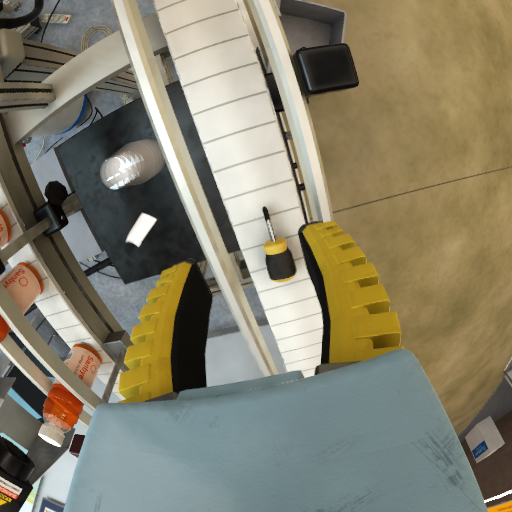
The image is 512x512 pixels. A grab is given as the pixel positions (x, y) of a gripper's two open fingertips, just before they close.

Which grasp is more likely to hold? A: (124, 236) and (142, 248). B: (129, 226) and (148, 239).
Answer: B

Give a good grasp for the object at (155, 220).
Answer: [[130, 215], [154, 237]]

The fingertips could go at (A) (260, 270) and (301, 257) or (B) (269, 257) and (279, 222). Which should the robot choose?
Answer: A

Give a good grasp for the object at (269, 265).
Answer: [[254, 245], [293, 235]]

